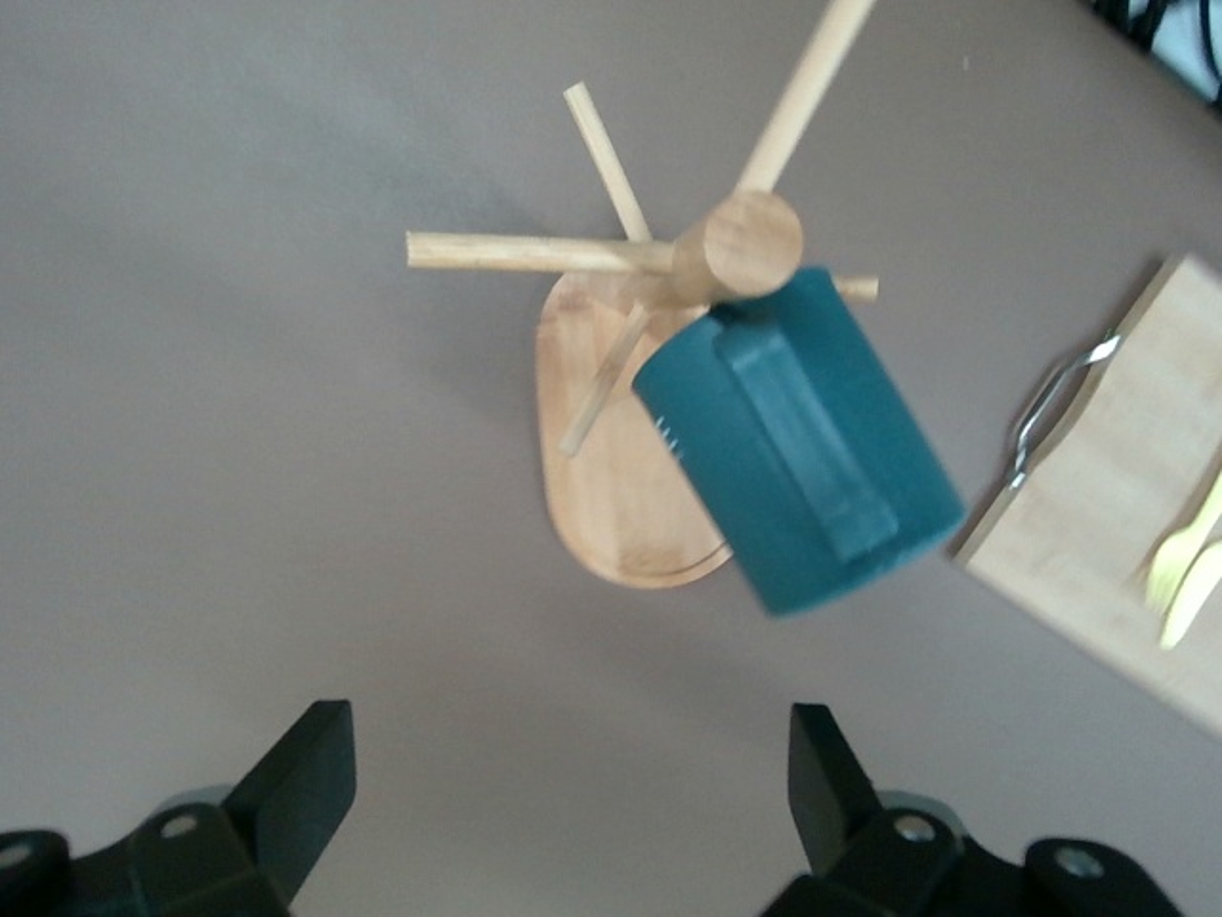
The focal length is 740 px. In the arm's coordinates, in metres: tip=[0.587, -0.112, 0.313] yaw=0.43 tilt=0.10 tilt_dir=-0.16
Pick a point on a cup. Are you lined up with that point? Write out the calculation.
Cup: pixel (802, 449)
Where the gripper would land: (560, 496)
Offset right in the image: about 0.067 m
Offset up in the image: about 0.058 m
Image right, in the arm's axes = (cos(yaw), sin(yaw)) = (cos(0.43), sin(0.43)) = (0.909, 0.417)
Image up, in the arm's axes = (-sin(yaw), cos(yaw)) = (-0.417, 0.909)
Move = offset right * image right + offset up * image up = 0.067 * (0.909, 0.417) + 0.058 * (-0.417, 0.909) = (0.037, 0.081) m
New position = tip + move = (0.587, -0.112) + (0.037, 0.081) = (0.624, -0.031) m
Length of the move = sqrt(0.037^2 + 0.081^2) = 0.089 m
Lined up (within 0.02 m)? 0.089 >= 0.02, so no
